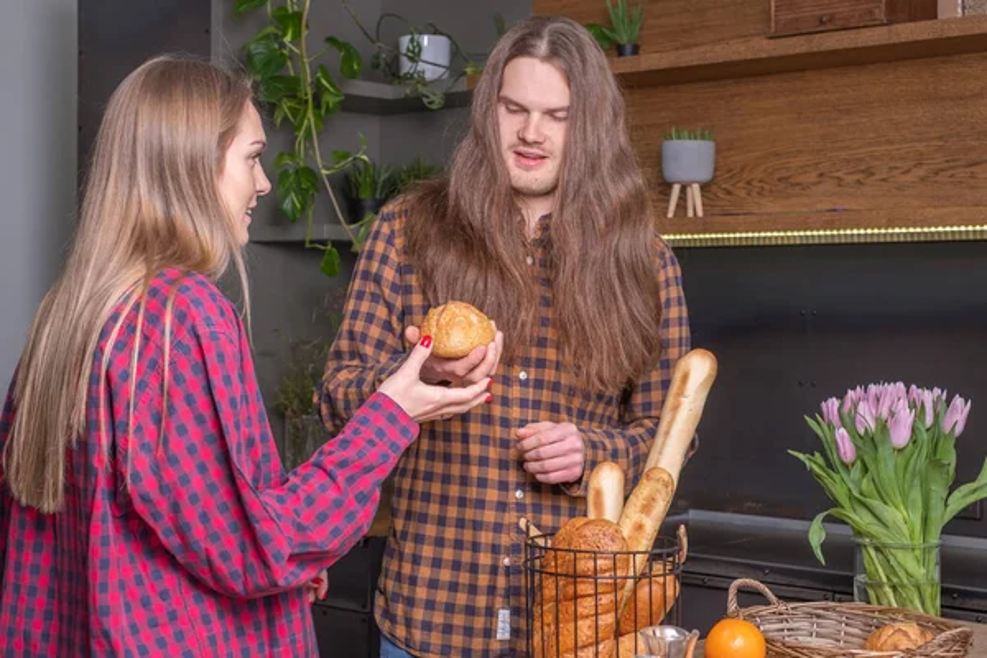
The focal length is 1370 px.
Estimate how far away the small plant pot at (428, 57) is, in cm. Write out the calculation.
Opposite edges: (398, 57), (451, 57)
True span ≈ 13.8 cm
Apparent span = 451 − 398 = 53 px
Depth = focal length × true span / apparent span = 1370 × 13.8 / 53 = 356.7 cm
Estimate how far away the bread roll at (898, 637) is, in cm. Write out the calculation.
Opposite edges: (864, 640), (933, 637)
True span ≈ 7.8 cm
Apparent span = √((933 − 864)² + (640 − 637)²) = 69 px
Depth = focal length × true span / apparent span = 1370 × 7.8 / 69 = 154.9 cm
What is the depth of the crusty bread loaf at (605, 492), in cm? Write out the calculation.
Opposite edges: (607, 461), (604, 519)
True span ≈ 7.1 cm
Apparent span = √((607 − 604)² + (519 − 461)²) = 58 px
Depth = focal length × true span / apparent span = 1370 × 7.1 / 58 = 167.7 cm
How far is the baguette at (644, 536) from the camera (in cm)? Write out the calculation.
Opposite edges: (673, 479), (621, 608)
True span ≈ 16.5 cm
Apparent span = √((673 − 621)² + (608 − 479)²) = 139 px
Depth = focal length × true span / apparent span = 1370 × 16.5 / 139 = 162.6 cm
